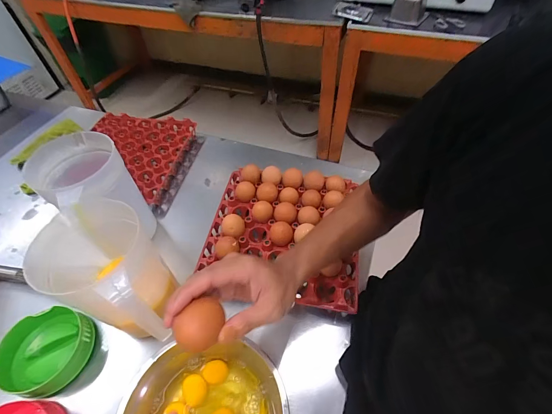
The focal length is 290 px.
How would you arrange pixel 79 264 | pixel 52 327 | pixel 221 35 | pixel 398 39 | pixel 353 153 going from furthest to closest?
pixel 353 153 → pixel 221 35 → pixel 398 39 → pixel 79 264 → pixel 52 327

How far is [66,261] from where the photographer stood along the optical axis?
52.4 cm

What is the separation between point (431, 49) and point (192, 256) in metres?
1.44

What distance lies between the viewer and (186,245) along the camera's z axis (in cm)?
62.2

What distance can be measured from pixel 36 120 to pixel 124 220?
0.90 meters

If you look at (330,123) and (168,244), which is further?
(330,123)

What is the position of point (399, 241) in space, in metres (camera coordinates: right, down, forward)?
(0.245, 0.068, 0.577)

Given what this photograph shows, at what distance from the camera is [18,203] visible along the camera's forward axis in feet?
2.27

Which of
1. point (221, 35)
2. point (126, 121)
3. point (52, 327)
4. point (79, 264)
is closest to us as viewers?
point (52, 327)

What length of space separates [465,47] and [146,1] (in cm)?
172.7

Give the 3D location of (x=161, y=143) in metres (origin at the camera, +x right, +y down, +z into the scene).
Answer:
(-0.294, -0.164, 0.746)

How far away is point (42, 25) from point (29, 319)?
234.4 centimetres

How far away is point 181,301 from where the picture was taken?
0.833 ft

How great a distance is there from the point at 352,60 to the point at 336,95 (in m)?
0.21

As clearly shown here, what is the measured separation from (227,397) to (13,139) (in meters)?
1.07

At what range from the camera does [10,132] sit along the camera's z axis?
946mm

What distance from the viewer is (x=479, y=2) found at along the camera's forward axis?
1.37 metres

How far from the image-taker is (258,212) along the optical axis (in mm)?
565

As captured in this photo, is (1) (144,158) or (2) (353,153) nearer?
(1) (144,158)

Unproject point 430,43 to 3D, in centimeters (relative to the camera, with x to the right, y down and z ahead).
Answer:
(72.2, -76.6, 135.5)

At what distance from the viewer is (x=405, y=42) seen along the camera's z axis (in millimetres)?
1361

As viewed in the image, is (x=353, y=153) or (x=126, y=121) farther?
(x=353, y=153)

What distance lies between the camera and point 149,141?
0.76 m
